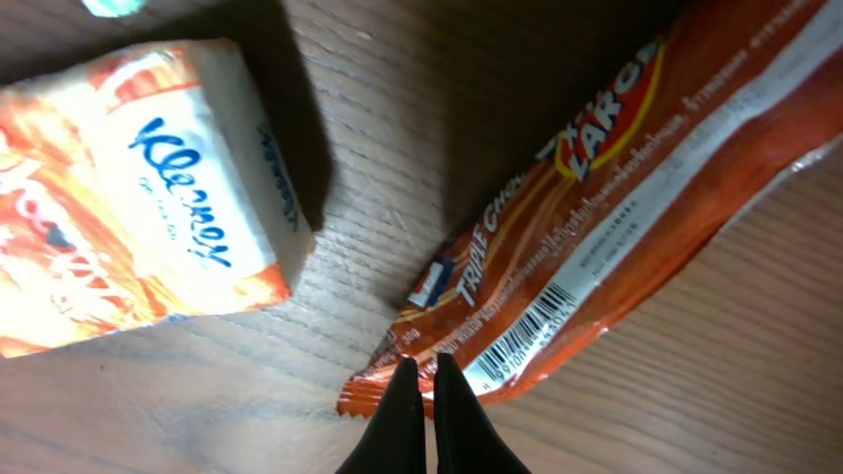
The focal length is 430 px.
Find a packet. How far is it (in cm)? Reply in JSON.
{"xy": [718, 105], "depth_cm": 7.4}
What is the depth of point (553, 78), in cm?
9.7
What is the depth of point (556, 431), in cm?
16.0
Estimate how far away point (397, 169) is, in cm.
10.7
